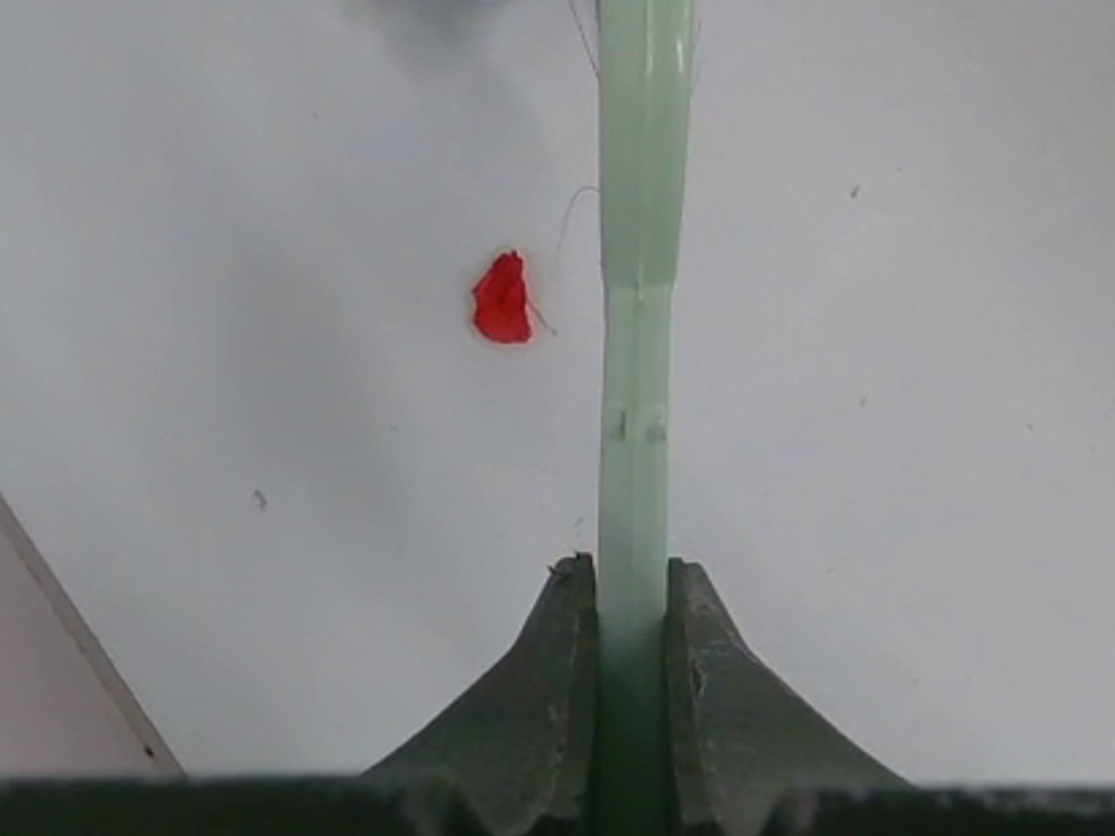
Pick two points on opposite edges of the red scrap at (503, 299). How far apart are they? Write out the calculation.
Physical size ≈ 3.2 cm
Endpoints: (503, 255), (503, 342)
Size in the image = 342 - 255 = 87 px
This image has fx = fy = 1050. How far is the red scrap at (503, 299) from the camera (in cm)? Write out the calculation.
Distance from the camera = focal length * physical size / size in the image = 1050 * 3.2 / 87 = 38.6 cm
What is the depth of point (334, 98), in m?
0.403
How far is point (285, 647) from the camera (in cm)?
42.9
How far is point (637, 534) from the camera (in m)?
0.119
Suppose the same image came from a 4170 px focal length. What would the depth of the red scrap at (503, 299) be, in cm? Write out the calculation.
Distance from the camera = focal length * physical size / size in the image = 4170 * 3.2 / 87 = 153.4 cm
